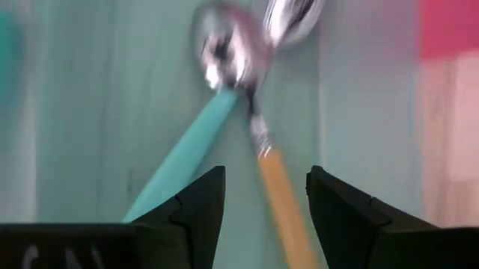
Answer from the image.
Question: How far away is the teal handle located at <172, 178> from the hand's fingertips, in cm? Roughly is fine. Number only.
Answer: 5

